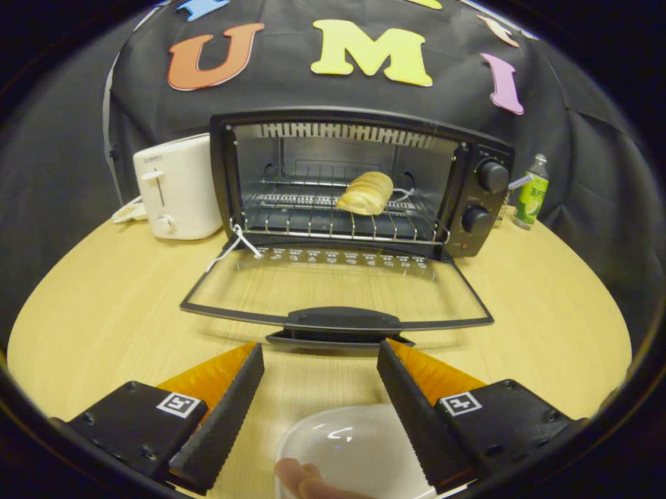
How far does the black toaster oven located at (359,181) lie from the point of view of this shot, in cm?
Roughly 25.4cm.
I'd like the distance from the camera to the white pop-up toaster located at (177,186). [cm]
Roughly 24.4cm.
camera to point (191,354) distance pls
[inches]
Roughly 6.2in.
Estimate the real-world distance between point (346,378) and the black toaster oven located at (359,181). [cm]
Roughly 22.2cm.
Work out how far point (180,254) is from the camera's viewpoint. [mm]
Roughly 285mm.
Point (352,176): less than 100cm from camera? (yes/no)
Yes.
